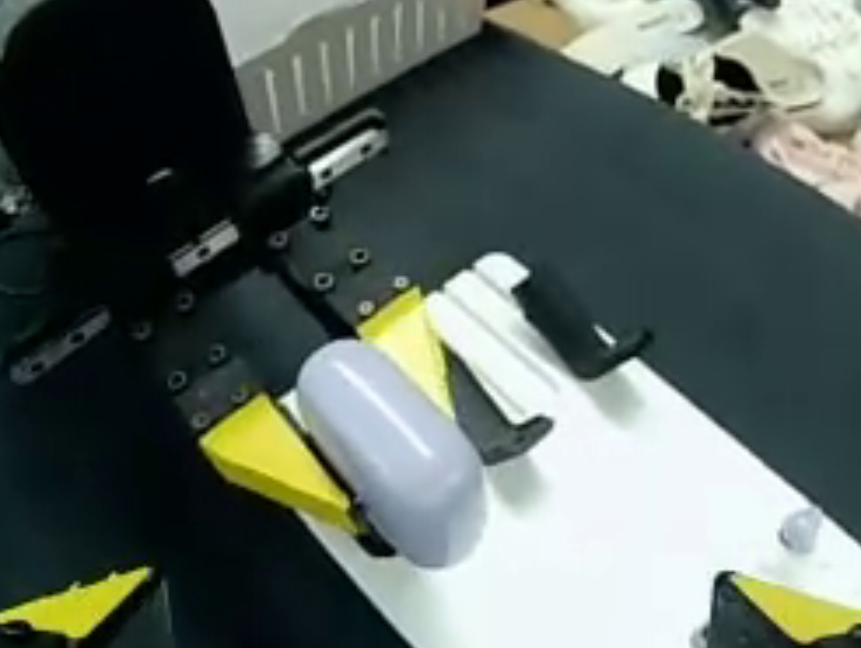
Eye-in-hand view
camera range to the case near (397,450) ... 5.7 in
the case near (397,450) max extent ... 2.1 in
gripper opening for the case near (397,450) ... 1.0 in
